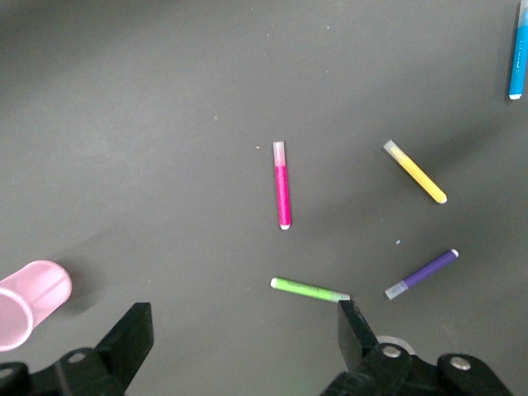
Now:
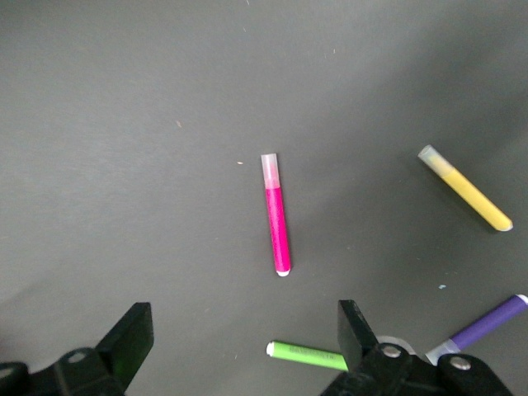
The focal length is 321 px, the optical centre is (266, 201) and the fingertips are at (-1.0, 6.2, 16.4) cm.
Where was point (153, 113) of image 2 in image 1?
[197, 109]
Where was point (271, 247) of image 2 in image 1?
[277, 209]
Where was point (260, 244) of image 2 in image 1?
[269, 205]
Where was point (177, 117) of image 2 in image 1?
[214, 113]
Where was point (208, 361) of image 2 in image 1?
[227, 291]
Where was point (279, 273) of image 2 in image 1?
[282, 227]
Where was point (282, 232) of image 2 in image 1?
[286, 198]
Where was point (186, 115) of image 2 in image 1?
[220, 112]
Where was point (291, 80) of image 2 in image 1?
[296, 90]
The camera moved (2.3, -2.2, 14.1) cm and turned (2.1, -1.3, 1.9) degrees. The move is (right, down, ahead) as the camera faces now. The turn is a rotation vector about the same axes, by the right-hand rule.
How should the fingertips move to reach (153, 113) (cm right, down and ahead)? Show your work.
Match in image 1: (197, 109)
Lens distortion: small
With the camera's turn undone = (197, 109) rotated by (-2.1, 1.3, -1.9) degrees = (202, 124)
Parallax in x = 202 - 153 = 49 px
Pixels from centre = 202 - 266 = -64 px
Depth = (focal length * move right - pixels from centre * move ahead) / parallax = (321 * 2.3 - (-64) * 14.1) / 49 = (738.3 - (-902.4)) / 49 = 1640.7 / 49 = 33.5 cm
Right of the camera: about -11.9 cm
Down from the camera: about -9.3 cm
Offset = (right, down, depth) - fingertips = (-11.9, -9.3, 33.5) - (-1.0, 6.2, 16.4) = (-10.9, -15.5, 17.1) cm
Between the fingers? no
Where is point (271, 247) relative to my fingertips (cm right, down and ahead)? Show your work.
Match in image 1: (277, 209)
Lens distortion: small
With the camera's turn undone = (277, 209) rotated by (-2.1, 1.3, -1.9) degrees = (285, 220)
Parallax in y = 220 - 247 = -27 px
Pixels from centre = 220 - 201 = 19 px
Depth = (focal length * move down - pixels from centre * move ahead) / parallax = (321 * (-2.2) - 19 * 14.1) / (-27) = (-706.2 - 267.9) / (-27) = -974.1 / (-27) = 36.1 cm
Right of the camera = (x - centre x) * depth / focal length = (271 - 266) * 36.1 / 321 = 0.6 cm
Down from the camera = (y - centre y) * depth / focal length = (247 - 201) * 36.1 / 321 = 5.2 cm
Offset = (right, down, depth) - fingertips = (0.6, 5.2, 36.1) - (-1.0, 6.2, 16.4) = (1.6, -1.0, 19.7) cm
Between the fingers? no
